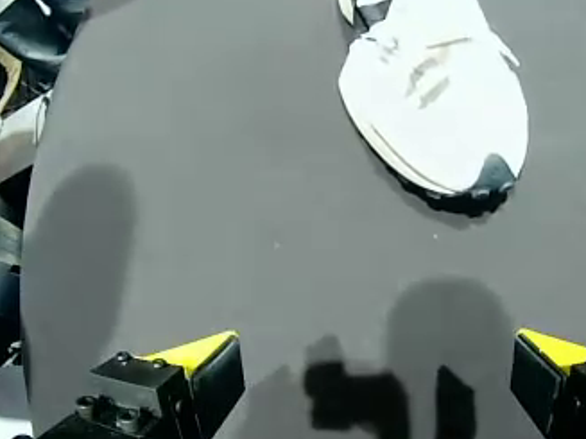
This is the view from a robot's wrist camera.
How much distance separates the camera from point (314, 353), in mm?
It's 210 mm away.
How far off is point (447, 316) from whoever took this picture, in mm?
Somewhere near 200 mm.
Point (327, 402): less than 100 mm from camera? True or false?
False
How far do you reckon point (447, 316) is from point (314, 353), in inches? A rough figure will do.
Close to 3 in.
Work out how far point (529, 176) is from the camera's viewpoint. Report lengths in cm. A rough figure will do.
Roughly 22 cm from the viewpoint.
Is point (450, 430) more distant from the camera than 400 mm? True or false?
False
